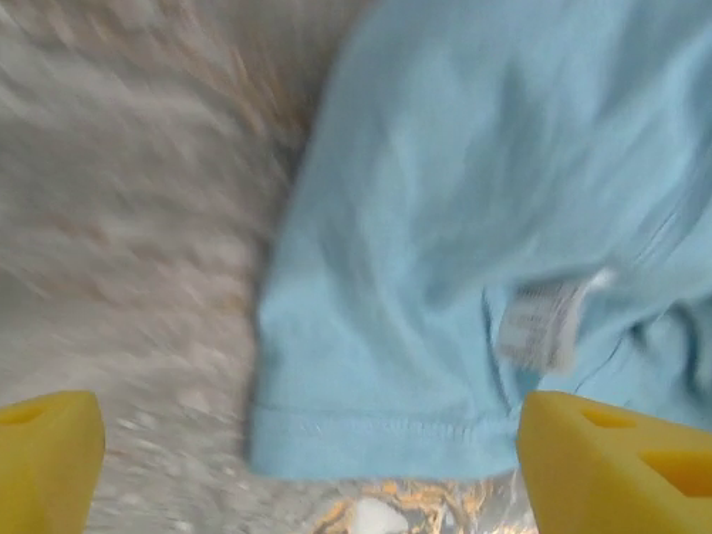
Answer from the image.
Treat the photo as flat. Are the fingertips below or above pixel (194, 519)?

above

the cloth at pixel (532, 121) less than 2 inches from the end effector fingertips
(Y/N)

N

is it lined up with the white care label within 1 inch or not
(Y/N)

N

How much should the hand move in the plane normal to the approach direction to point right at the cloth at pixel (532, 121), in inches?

right by 2.4, up by 1.2

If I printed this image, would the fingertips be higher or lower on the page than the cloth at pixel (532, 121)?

lower

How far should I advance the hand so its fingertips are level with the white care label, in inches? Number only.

3.4

